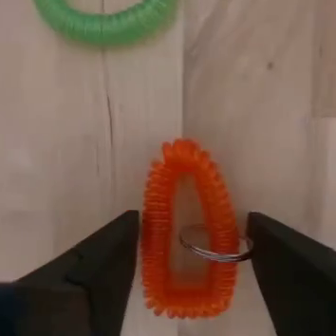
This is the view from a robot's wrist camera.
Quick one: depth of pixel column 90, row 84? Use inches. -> 4.4 in.
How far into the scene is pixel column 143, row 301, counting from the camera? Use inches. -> 4.5 in.
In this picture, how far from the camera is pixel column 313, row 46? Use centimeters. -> 10.7 cm.
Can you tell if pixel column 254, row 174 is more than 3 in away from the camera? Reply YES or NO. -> YES.
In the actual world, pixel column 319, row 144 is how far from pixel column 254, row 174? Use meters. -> 0.025 m.
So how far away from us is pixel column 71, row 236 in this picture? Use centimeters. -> 11.4 cm.
